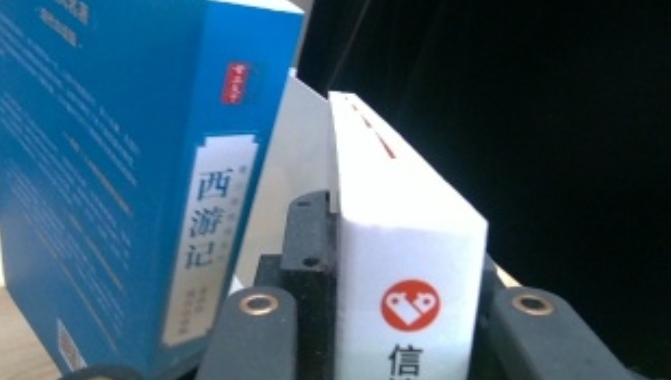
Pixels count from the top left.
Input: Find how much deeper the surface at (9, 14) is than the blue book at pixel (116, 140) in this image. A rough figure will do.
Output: About 36 mm
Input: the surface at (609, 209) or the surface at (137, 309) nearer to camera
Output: The surface at (137, 309)
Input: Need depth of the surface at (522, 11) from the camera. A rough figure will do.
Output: About 1175 mm
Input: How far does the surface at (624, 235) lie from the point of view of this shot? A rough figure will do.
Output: About 818 mm
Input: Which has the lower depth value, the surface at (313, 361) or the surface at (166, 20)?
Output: The surface at (313, 361)
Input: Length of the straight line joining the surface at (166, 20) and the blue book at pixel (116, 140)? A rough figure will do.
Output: About 49 mm
